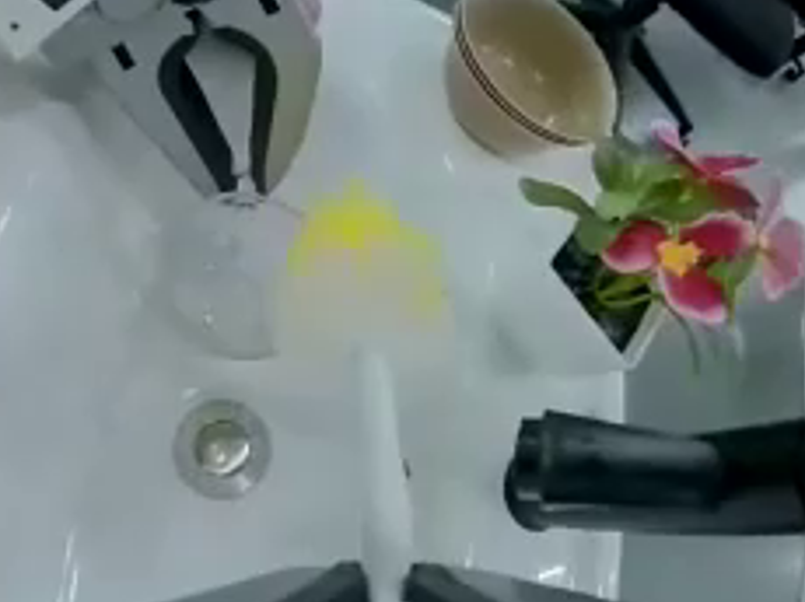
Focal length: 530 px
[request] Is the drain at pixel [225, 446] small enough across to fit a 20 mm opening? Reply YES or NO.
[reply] NO
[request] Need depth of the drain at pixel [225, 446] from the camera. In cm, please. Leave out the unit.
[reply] 22.6
